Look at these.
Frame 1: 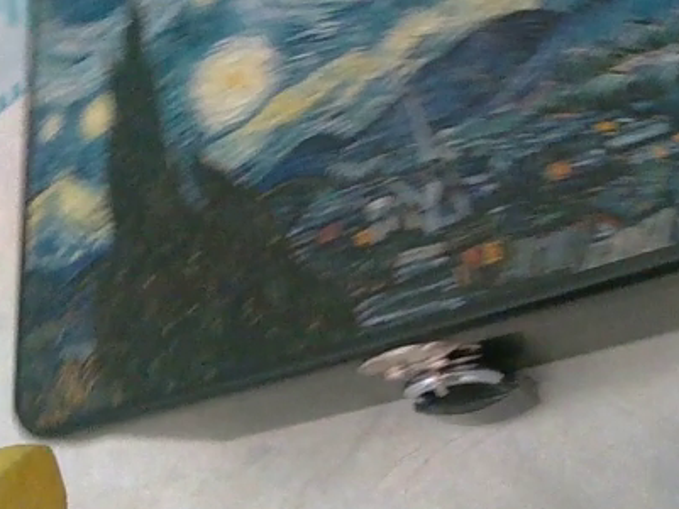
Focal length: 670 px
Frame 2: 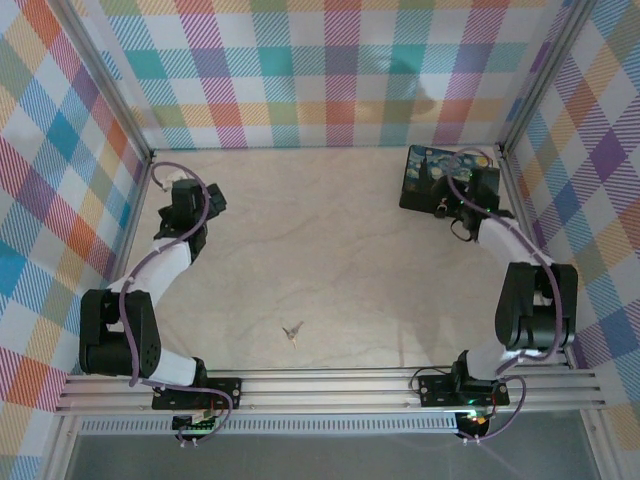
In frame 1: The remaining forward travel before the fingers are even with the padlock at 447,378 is 68mm.
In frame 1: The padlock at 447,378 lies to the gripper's right.
